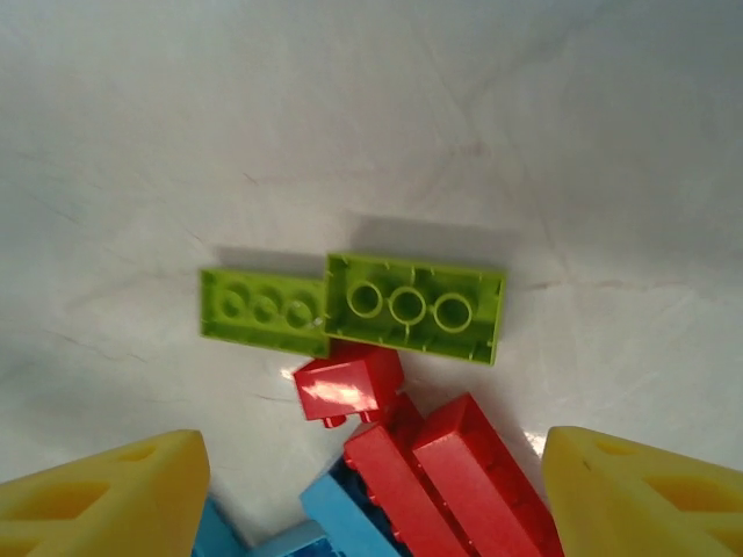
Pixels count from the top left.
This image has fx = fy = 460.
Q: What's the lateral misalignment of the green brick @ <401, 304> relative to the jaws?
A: 1.1 centimeters right
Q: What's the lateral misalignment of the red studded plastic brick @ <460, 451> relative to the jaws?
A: 3.0 centimeters right
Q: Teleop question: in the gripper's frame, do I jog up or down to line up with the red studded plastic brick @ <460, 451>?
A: Down
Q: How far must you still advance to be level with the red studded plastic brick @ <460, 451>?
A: Approx. 4.3 centimeters
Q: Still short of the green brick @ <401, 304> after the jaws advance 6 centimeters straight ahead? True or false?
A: True
